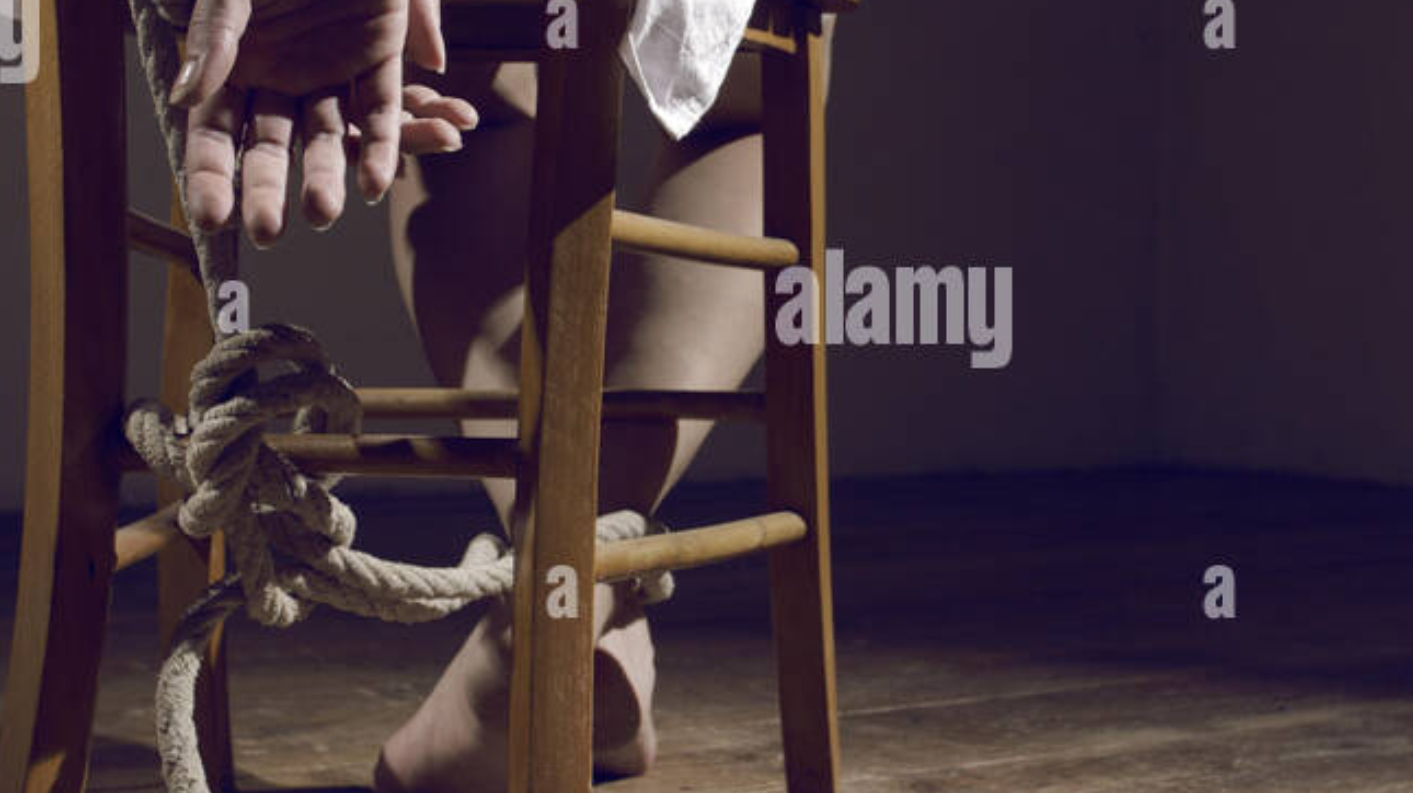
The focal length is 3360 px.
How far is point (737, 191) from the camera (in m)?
2.08
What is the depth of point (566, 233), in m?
1.62
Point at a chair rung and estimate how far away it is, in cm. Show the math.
Location: (511, 404)
Edges: (362, 401), (763, 404)
Span in the image = sqrt((763 - 362)**2 + (404 - 401)**2) = 401 px
Actual span ~ 21.2 cm
Distance = focal length * actual span / span in the image = 3360 * 21.2 / 401 = 177.6 cm
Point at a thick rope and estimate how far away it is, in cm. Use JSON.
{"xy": [248, 487], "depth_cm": 159.1}
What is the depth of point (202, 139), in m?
1.47
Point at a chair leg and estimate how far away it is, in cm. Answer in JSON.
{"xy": [58, 487], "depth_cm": 163.9}
